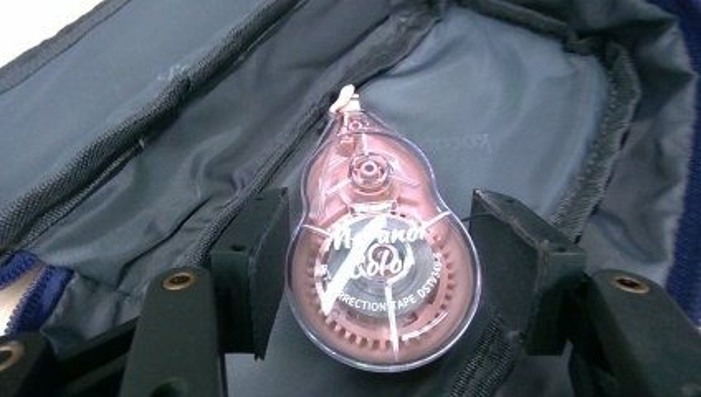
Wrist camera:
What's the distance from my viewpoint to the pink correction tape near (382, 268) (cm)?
About 7.8 centimeters.

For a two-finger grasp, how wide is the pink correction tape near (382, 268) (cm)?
About 4.2 centimeters.

